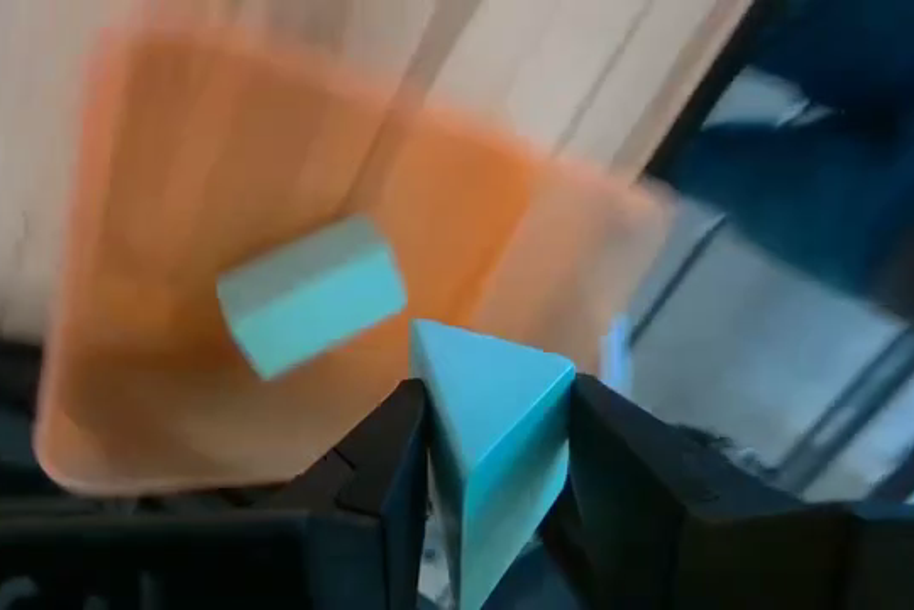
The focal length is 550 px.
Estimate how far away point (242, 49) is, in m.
0.174
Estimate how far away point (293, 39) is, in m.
0.179
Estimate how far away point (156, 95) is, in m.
0.169
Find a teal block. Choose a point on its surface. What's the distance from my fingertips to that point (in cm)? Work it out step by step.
Where the fingertips would meet: at (491, 407), depth ≈ 11.0 cm
Teal block: at (320, 288), depth ≈ 19.6 cm
Ahead = object depth - fingertip depth = 19.6 - 11.0 = 8.6 cm
Right of the fingertips ≈ -5.3 cm
Down from the fingertips ≈ -2.7 cm
Straight-line distance = sqrt(ahead^2 + right^2 + down^2) = sqrt(8.6^2 + (-5.3)^2 + (-2.7)^2) = 10.5 cm
